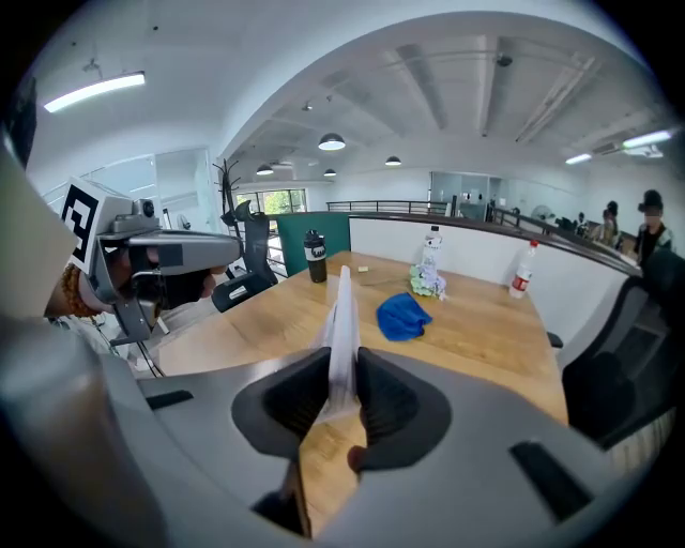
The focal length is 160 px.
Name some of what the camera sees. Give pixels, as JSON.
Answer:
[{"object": "calculator", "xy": [340, 311]}]

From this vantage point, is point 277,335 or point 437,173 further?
point 437,173

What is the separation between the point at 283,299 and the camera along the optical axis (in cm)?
57.1

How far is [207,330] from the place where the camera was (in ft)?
1.364

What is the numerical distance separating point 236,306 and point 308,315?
0.977ft

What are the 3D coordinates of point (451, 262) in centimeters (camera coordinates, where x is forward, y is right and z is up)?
(65.0, 48.2, 3.4)

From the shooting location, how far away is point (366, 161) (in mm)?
5277

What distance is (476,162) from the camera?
3.362 metres

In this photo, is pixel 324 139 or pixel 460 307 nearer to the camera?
pixel 460 307

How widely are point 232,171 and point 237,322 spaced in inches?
233.43

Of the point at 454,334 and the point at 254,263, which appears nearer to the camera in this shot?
the point at 454,334

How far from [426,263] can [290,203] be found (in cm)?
656.9

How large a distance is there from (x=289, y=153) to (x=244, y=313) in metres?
6.101

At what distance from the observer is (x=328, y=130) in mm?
3691

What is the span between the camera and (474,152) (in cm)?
327.4

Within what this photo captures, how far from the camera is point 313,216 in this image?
1071 millimetres

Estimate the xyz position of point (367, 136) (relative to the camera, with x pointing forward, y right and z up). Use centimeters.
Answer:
(424.5, 74.8, 426.6)

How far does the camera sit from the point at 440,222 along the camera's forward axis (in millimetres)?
626
